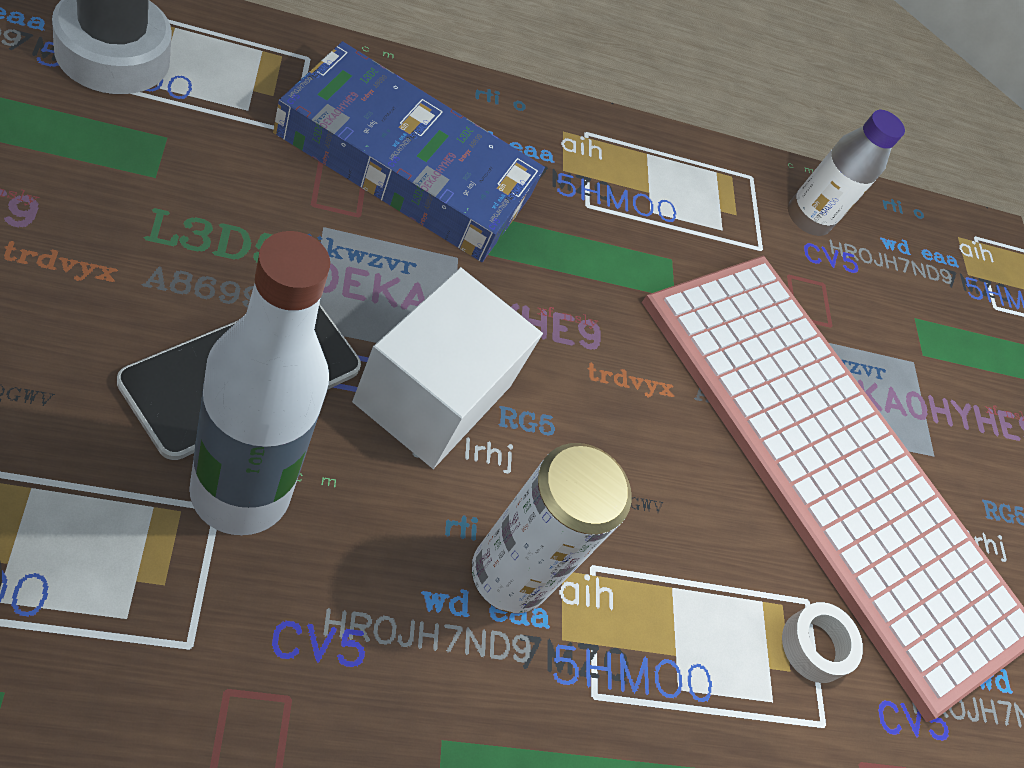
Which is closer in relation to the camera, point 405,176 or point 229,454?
point 229,454

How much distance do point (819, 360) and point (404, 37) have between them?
162.6 centimetres

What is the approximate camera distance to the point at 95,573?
0.57 m

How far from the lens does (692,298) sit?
2.635 feet

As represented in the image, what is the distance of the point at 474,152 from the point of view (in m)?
0.78

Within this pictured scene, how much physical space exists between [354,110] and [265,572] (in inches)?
13.94

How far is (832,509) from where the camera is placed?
74.3 centimetres

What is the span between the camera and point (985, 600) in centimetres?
74.1

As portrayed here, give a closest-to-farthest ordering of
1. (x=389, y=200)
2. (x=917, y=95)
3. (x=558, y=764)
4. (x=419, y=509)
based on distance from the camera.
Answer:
(x=558, y=764) < (x=419, y=509) < (x=389, y=200) < (x=917, y=95)

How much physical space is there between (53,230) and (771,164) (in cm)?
61.1

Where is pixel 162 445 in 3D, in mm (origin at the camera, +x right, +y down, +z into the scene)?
(-208, 37, 615)

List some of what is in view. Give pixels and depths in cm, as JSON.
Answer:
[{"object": "box", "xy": [444, 366], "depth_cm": 63.2}]

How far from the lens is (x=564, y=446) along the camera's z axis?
0.56 meters

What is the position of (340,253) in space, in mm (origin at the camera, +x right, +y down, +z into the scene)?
(-123, -94, 740)

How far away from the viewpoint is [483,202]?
0.76m

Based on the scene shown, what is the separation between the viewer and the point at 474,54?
88.16 inches

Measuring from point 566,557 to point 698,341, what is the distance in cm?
27.8

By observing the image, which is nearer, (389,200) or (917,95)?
(389,200)
